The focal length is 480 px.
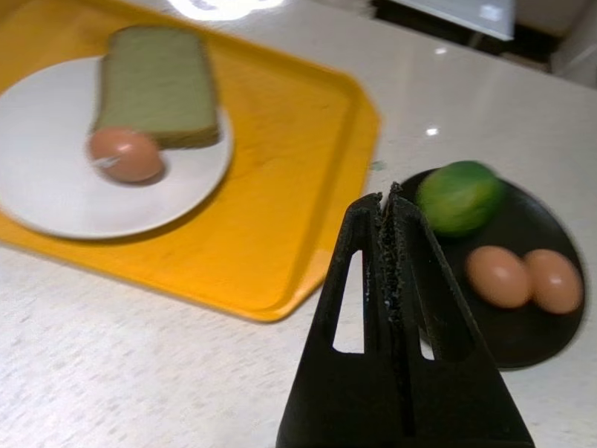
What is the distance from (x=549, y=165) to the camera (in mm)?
514

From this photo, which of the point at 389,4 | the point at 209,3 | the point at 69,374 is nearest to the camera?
the point at 69,374

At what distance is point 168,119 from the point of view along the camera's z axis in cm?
43.2

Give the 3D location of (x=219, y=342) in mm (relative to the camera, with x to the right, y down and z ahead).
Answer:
(-59, 90, 363)

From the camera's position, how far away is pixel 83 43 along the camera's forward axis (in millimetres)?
501

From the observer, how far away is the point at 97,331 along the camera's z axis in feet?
1.171

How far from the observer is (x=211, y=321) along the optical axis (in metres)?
0.372

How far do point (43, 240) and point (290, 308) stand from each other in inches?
7.76

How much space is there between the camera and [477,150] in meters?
0.510

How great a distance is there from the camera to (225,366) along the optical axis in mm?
355

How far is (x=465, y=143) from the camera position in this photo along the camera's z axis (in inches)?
20.17

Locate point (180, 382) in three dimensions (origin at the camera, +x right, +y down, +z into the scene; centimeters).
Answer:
(-8.3, 11.3, 34.5)

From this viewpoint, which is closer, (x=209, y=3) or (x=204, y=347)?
(x=204, y=347)

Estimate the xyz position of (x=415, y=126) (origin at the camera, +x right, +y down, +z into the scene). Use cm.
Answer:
(12.7, -10.5, 51.3)

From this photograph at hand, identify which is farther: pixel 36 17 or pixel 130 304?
pixel 36 17

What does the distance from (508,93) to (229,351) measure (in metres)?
0.449

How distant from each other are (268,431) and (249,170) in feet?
0.749

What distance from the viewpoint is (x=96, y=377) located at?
34.0cm

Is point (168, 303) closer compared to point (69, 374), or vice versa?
point (69, 374)

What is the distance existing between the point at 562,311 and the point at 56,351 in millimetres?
395

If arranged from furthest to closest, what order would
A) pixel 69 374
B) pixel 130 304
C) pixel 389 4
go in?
pixel 389 4, pixel 130 304, pixel 69 374

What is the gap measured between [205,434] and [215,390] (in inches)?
1.18

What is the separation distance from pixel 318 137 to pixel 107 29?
0.246 m
